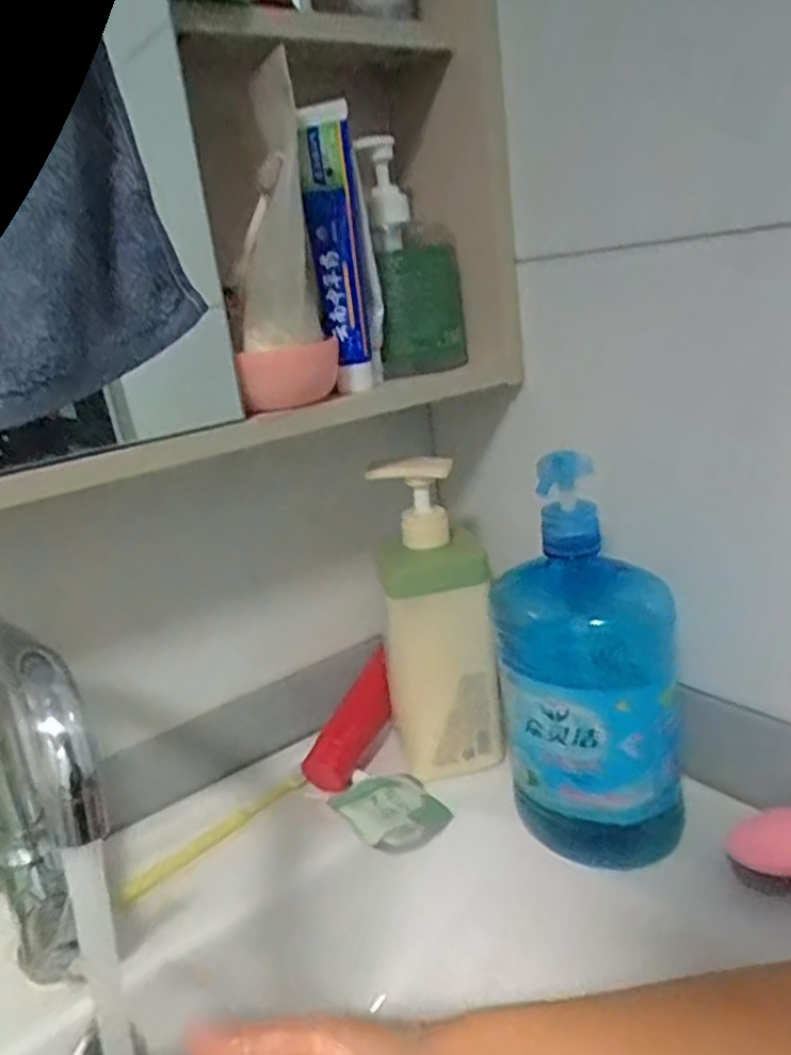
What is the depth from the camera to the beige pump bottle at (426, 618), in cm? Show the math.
Edges: (422, 456), (454, 777)
Real size parallel to the image plane ≈ 24.8 cm
Size in the image = √((454 - 422)² + (777 - 456)²) = 323 px
Focal length ≈ 790 px
Depth = focal length · real size / size in the image = 790 · 24.8 / 323 = 60.7 cm
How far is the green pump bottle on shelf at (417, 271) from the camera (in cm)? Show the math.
Edges: (391, 136), (422, 375)
Real size parallel to the image plane ≈ 17.3 cm
Size in the image = √((422 - 391)² + (375 - 136)²) = 241 px
Depth = focal length · real size / size in the image = 790 · 17.3 / 241 = 56.7 cm
